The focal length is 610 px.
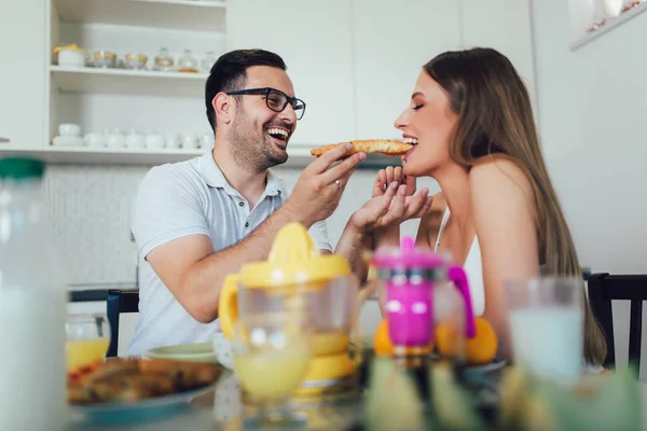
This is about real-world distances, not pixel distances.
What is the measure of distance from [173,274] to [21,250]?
0.90 m

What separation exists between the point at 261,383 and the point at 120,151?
2.35 meters

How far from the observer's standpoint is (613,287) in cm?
132

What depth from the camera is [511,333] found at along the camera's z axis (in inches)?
27.9

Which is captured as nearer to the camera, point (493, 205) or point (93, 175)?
point (493, 205)

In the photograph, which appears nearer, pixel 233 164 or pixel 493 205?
pixel 493 205

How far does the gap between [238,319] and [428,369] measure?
0.21 meters

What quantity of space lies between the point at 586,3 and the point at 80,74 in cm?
238

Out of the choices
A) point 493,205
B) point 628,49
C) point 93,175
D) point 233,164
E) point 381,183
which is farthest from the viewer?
point 93,175

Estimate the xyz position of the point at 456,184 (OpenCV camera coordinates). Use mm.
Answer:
(312, -72, 1441)

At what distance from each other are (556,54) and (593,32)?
1.25ft

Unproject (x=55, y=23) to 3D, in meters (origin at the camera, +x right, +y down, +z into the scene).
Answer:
(-1.24, -0.89, 2.85)

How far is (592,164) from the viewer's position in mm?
2818

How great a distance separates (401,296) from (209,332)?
1075mm

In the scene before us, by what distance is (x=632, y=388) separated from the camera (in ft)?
1.54

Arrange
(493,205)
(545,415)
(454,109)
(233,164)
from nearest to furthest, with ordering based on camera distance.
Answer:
1. (545,415)
2. (493,205)
3. (454,109)
4. (233,164)

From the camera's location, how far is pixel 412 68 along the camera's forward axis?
3.15 m

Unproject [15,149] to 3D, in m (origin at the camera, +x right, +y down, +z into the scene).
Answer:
(-1.32, -0.28, 2.63)

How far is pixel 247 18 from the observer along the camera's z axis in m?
2.93

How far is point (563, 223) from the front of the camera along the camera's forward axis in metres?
1.17

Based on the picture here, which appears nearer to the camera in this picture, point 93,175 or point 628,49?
point 628,49

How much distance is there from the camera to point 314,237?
1.95 metres

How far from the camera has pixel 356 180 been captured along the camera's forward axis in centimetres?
340
